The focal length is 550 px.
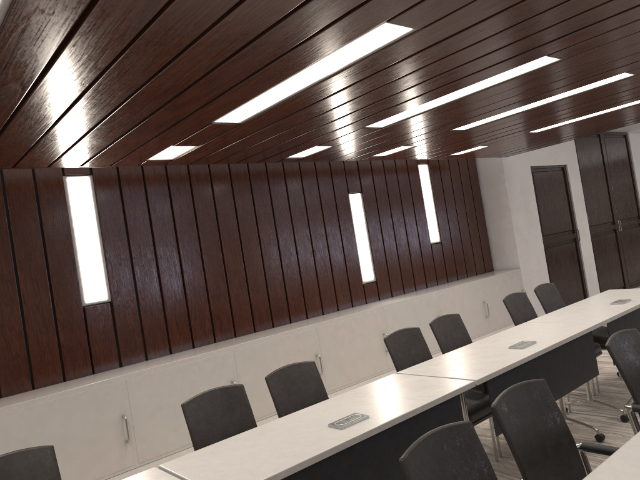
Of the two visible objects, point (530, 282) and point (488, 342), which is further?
point (530, 282)

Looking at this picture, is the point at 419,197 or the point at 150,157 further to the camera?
the point at 419,197

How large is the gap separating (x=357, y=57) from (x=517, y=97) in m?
1.87

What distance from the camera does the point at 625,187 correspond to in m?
10.5

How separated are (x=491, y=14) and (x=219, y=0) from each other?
1.19 m

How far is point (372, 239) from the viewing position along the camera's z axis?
21.6 ft

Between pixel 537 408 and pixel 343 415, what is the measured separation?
906mm

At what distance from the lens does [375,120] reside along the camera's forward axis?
13.3 ft

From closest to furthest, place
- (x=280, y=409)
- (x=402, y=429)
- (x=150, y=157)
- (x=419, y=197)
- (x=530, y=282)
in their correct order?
(x=402, y=429)
(x=280, y=409)
(x=150, y=157)
(x=419, y=197)
(x=530, y=282)

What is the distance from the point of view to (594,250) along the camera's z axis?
9355 mm

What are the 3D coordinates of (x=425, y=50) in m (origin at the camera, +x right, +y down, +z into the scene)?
(0.51, -0.92, 2.69)

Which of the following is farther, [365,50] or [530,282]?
[530,282]

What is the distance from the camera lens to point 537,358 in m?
3.36

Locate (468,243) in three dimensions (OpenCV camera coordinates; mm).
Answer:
(2080, 45, 7765)

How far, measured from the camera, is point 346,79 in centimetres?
295

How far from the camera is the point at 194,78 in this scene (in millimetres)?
2567

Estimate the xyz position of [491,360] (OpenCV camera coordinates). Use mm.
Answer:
(1013, 713, 3273)

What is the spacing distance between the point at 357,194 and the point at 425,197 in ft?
4.05

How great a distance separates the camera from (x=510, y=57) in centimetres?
303

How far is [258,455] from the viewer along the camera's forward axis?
2.30 m

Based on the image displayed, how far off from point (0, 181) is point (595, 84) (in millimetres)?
4472

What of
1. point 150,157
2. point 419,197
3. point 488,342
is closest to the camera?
point 488,342

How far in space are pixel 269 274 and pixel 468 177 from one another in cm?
374
